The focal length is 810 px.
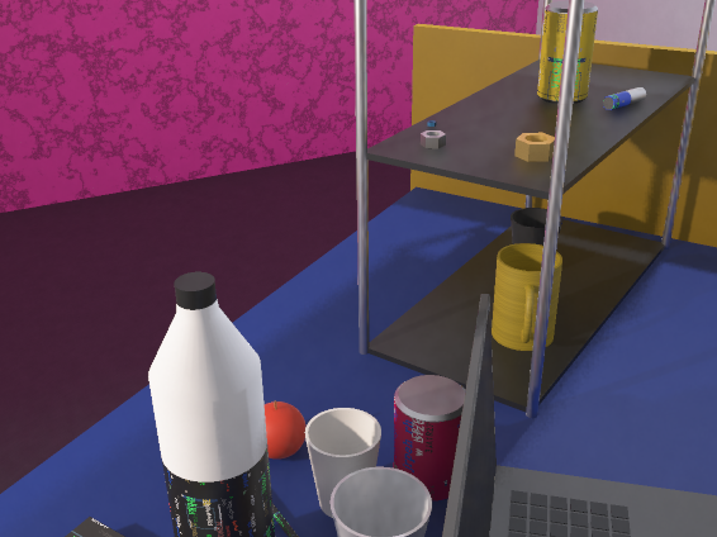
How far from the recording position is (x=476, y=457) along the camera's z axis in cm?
64.1

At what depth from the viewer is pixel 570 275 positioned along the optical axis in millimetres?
1232

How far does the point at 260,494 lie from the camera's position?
672mm

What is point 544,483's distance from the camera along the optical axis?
2.745 feet

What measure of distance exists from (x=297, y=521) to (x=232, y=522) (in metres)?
0.159

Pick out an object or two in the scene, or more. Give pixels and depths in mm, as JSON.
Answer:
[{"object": "mug", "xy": [521, 295], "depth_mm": 1020}, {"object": "can", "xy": [556, 51], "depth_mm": 1059}, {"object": "bottle", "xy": [214, 452], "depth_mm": 623}]

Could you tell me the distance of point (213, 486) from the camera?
0.639 meters

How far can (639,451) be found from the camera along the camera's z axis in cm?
89.6

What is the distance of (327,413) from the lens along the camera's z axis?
816 mm

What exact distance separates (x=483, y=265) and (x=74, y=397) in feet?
4.793

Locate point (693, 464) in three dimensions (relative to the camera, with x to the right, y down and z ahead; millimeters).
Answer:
(355, 208, 878)

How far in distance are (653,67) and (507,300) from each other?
0.490 meters

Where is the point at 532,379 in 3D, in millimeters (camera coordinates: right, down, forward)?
(196, 125, 924)

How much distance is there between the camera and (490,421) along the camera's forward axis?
0.780m

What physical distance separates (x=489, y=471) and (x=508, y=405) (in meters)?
0.212
